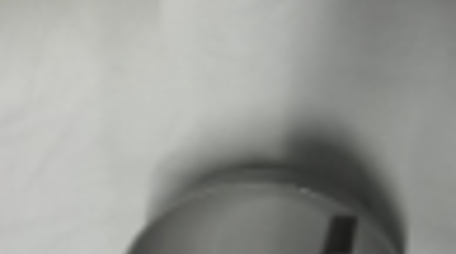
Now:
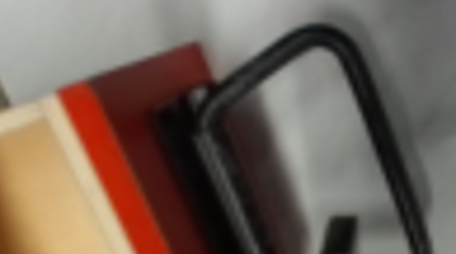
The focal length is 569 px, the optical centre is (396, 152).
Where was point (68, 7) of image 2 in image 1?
out of view
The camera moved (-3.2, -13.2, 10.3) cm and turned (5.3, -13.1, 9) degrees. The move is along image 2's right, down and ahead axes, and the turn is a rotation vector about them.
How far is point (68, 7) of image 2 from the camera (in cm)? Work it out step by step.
In image 1: out of view, so can't triangulate
Depth: about 22.5 cm
